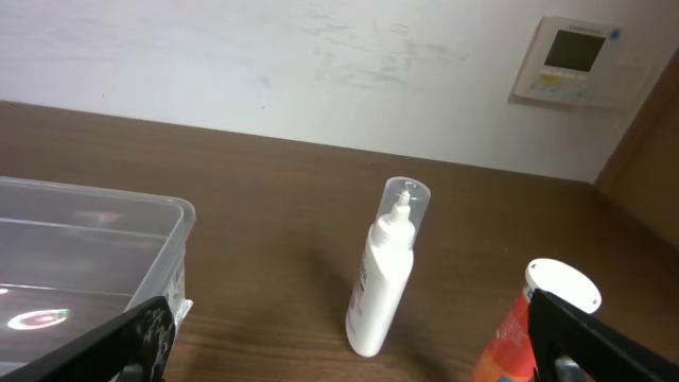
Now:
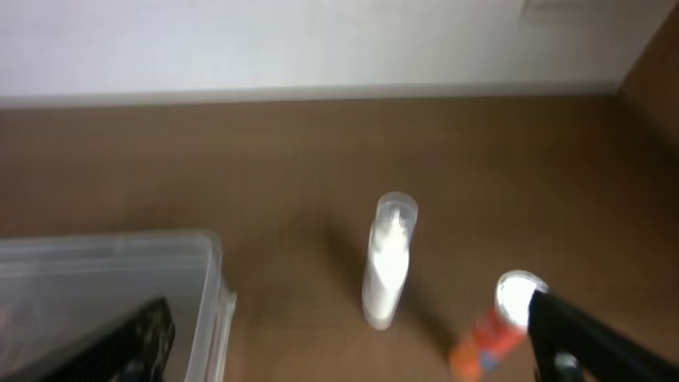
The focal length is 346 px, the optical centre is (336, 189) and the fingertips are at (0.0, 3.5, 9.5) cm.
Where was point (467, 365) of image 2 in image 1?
out of view
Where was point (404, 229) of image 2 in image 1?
[413, 215]
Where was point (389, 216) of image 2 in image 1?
[398, 193]
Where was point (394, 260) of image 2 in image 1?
[398, 253]
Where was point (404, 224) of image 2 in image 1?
[413, 207]
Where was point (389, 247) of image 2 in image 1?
[395, 235]
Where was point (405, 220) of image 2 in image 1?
[415, 200]
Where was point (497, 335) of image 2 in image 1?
[525, 340]
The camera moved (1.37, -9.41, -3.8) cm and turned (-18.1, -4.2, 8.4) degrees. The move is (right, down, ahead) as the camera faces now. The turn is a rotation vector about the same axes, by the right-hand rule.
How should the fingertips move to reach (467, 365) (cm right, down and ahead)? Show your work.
Same point in image 1: out of view, so can't triangulate
Depth: about 28.6 cm
Right of the camera: about 11.0 cm
Down from the camera: about 14.7 cm
From the fingertips = (right, down, depth) - fingertips = (11.0, 14.7, 28.6) - (0.0, 3.5, 9.5) = (11.0, 11.2, 19.1) cm
Would closing now pinch that exact spot? no
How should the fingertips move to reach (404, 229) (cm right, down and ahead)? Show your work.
Same point in image 1: (413, 215)
Lens distortion: small
Without the rotation = (413, 215) rotated by (18.1, 4.2, -8.4) degrees = (438, 89)
Shift in y = 89 - 229 = -140 px
Pixels from centre = 89 - 189 = -100 px
Depth = (focal length * move down - pixels from centre * move ahead) / shift = (346 * (-9.41) - (-100) * (-3.8)) / (-140) = (-3255.86 - 380) / (-140) = -3635.86 / (-140) = 26.0 cm
Right of the camera = (x - centre x) * depth / focal length = (404 - 336) * 26.0 / 346 = 5.1 cm
Down from the camera = (y - centre y) * depth / focal length = (229 - 189) * 26.0 / 346 = 3.0 cm
From the fingertips = (right, down, depth) - fingertips = (5.1, 3.0, 26.0) - (0.0, 3.5, 9.5) = (5.1, -0.5, 16.5) cm
Would closing now pinch that exact spot? no
